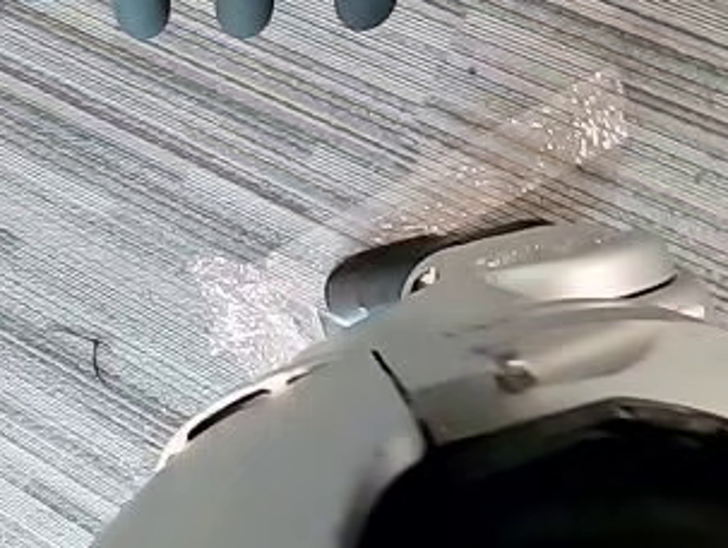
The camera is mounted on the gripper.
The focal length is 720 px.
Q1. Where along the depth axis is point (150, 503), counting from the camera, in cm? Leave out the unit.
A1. 17.3

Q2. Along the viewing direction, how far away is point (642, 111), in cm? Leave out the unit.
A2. 61.5

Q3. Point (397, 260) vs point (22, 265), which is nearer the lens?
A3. point (397, 260)

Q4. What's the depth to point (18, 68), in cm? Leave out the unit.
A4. 63.7

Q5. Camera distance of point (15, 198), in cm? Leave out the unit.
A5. 65.8

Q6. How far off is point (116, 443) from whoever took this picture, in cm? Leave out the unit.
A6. 68.1

